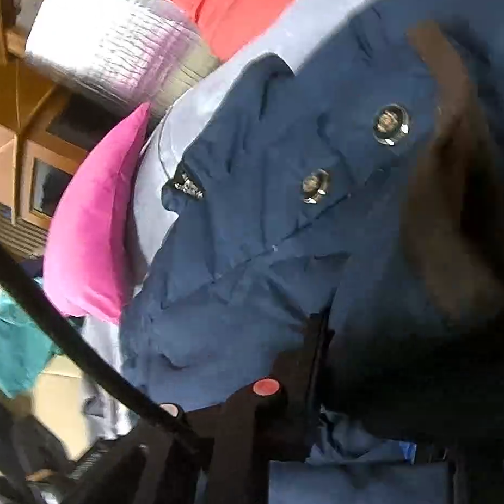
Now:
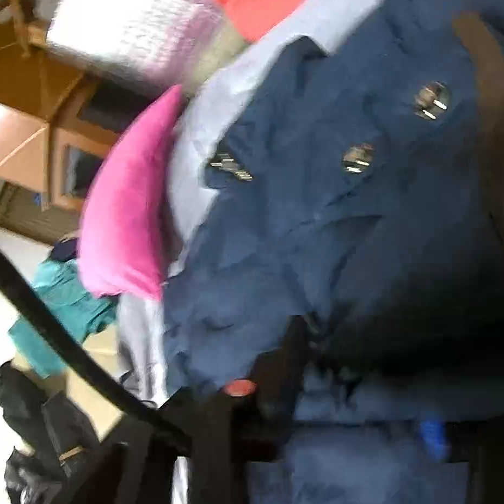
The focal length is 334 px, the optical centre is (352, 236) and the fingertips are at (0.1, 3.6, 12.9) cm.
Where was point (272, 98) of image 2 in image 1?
[236, 118]
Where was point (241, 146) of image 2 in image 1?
[201, 167]
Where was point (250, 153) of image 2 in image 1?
[209, 176]
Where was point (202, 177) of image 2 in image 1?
[163, 198]
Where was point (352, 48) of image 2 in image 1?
[318, 67]
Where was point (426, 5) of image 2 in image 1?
[396, 22]
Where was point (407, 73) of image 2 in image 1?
[368, 94]
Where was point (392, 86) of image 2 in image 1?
[350, 108]
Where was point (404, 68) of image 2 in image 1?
[365, 89]
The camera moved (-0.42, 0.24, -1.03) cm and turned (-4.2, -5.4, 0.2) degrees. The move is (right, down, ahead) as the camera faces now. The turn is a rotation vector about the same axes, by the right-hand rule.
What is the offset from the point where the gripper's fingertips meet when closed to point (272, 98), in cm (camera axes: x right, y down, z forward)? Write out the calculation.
In image 1: (236, 118)
Lens distortion: too large to triangulate
Depth by eye ≈ 24.1 cm
Right of the camera ≈ -6.3 cm
Down from the camera ≈ -10.8 cm
Offset = (right, down, depth) − fingertips = (-6.3, -10.8, 24.1) − (0.1, 3.6, 12.9) = (-6.4, -14.4, 11.2) cm
Between the fingers? no
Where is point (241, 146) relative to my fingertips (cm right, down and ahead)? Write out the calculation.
In image 1: (201, 167)
Lens distortion: too large to triangulate
Depth by eye ≈ 25.3 cm
Right of the camera ≈ -9.0 cm
Down from the camera ≈ -7.3 cm
Offset = (right, down, depth) − fingertips = (-9.0, -7.3, 25.3) − (0.1, 3.6, 12.9) = (-9.1, -10.9, 12.4) cm
Between the fingers? no
